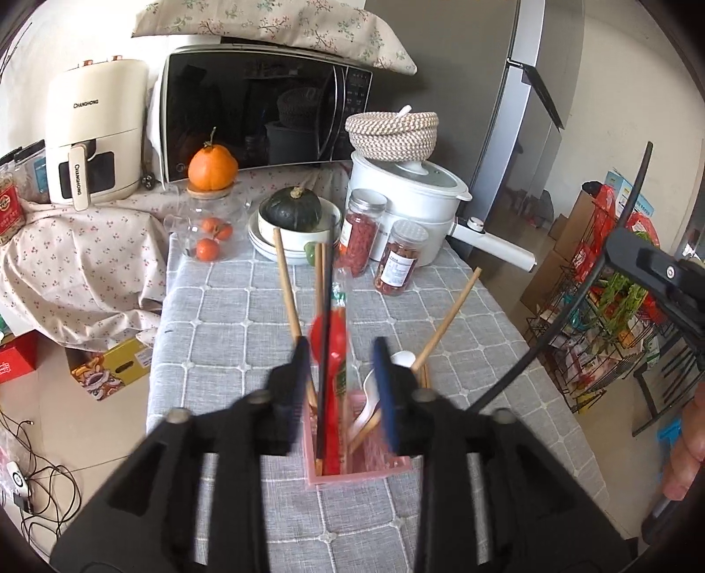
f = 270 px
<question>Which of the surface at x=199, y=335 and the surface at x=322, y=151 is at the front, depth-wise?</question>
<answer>surface at x=199, y=335</answer>
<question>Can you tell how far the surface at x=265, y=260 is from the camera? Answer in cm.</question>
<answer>47</answer>
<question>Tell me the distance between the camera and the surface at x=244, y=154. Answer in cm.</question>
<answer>47</answer>
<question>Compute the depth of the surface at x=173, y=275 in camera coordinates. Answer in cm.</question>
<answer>41</answer>
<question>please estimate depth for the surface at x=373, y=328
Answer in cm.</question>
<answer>39</answer>
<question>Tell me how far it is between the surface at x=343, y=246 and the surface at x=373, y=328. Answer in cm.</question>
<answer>14</answer>
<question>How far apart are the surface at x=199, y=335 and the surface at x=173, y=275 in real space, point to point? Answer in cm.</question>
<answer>16</answer>
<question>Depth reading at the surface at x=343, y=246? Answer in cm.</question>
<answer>45</answer>
